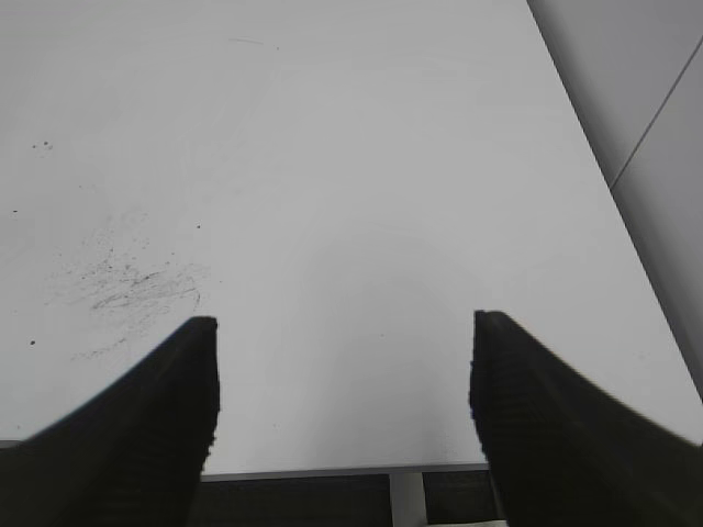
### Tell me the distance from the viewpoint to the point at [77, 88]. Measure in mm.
Maybe 517 millimetres.

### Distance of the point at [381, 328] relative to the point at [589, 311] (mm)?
Just about 154 millimetres.

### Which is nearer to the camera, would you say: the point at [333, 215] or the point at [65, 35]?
Pretty sure it's the point at [333, 215].

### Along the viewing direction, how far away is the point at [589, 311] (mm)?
The depth is 396 millimetres.

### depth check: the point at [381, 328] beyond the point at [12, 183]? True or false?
false

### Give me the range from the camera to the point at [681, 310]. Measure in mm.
Maybe 419 millimetres.

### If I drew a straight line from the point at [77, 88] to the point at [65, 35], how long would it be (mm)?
I get 91 millimetres.

